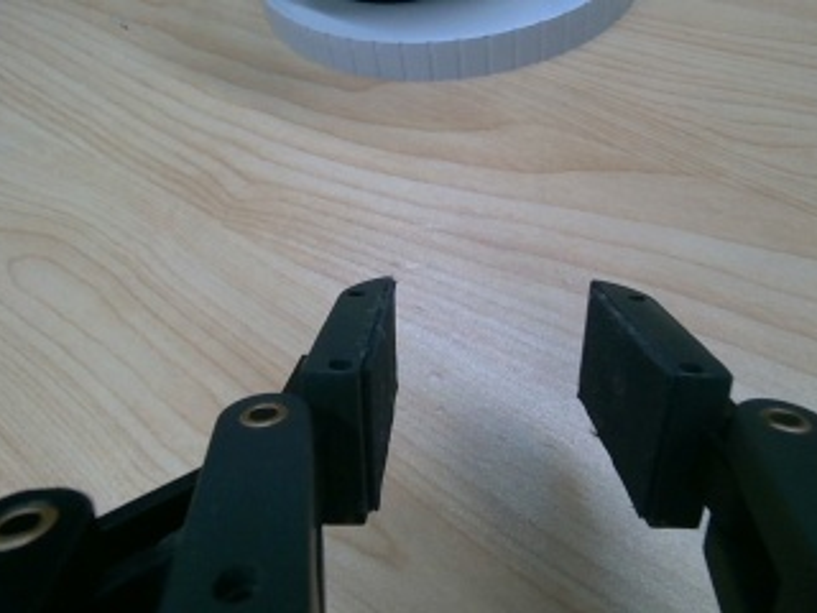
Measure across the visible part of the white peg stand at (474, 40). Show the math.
Actual size ≈ 11.5 cm
Edge pixels: (287, 40), (583, 40)
Size in pixels = 583 - 287 = 296 px
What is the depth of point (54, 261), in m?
0.171
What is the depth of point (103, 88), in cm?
22.3
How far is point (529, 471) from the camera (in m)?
0.122
